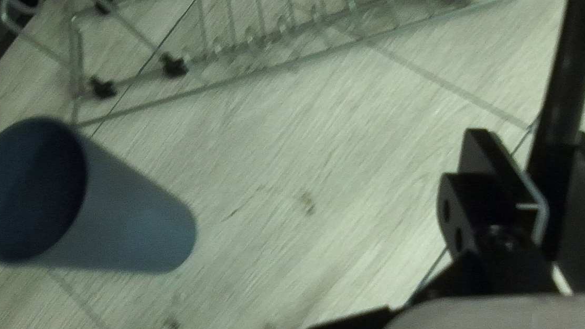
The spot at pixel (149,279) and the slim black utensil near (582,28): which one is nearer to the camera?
the slim black utensil near (582,28)

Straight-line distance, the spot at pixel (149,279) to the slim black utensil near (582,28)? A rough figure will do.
388 mm

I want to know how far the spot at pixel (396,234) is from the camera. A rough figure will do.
392 mm

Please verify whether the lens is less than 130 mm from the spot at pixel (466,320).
yep

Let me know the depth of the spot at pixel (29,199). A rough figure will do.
375 mm

